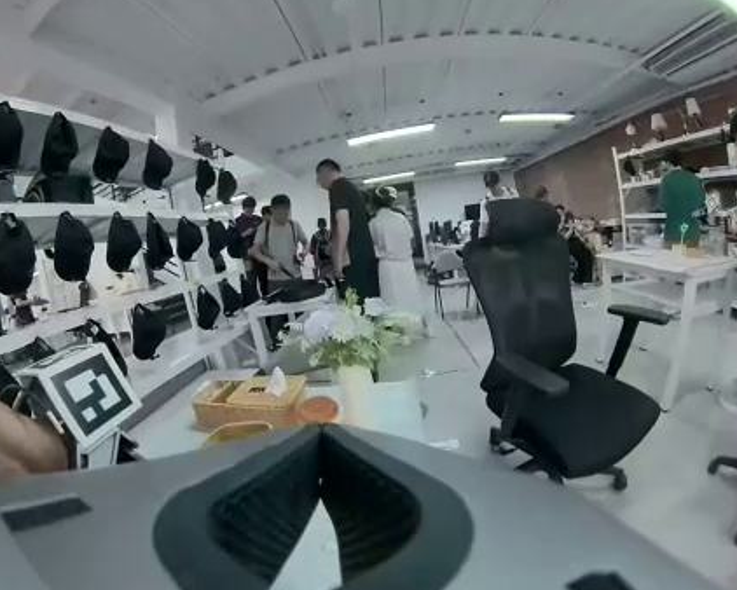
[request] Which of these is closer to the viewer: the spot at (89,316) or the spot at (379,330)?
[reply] The spot at (379,330) is the nearer one.
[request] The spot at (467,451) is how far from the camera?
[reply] 1.24 m.
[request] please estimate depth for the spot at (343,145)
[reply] Depth: 4.43 m.
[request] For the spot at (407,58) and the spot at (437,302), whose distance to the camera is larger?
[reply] It would be the spot at (437,302).
